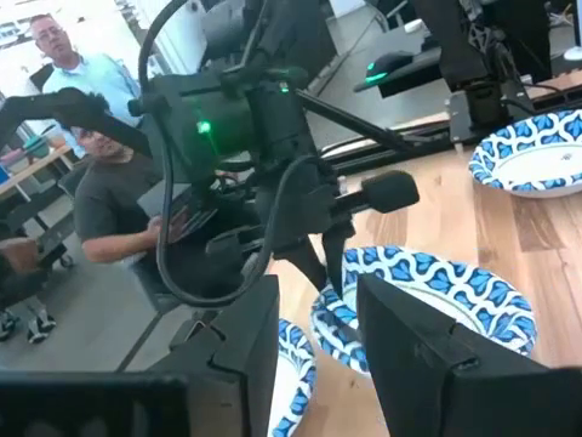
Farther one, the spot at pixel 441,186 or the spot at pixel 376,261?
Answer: The spot at pixel 441,186
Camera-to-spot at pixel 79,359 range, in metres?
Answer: Approx. 2.176 m
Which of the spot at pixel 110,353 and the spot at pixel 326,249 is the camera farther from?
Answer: The spot at pixel 110,353
